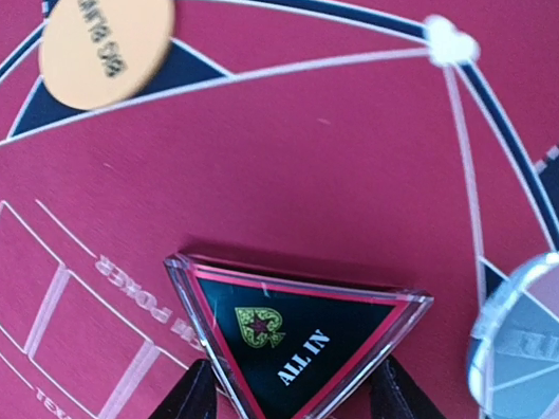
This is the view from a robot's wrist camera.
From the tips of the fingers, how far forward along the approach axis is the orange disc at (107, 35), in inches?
1.7 in.
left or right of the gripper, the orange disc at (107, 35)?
Left.
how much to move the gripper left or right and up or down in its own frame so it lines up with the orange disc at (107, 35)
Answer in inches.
2.2 in to the left, 3.5 in up.
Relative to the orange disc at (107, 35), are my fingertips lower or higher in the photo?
Lower.
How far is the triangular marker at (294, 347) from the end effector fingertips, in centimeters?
1.1 cm.
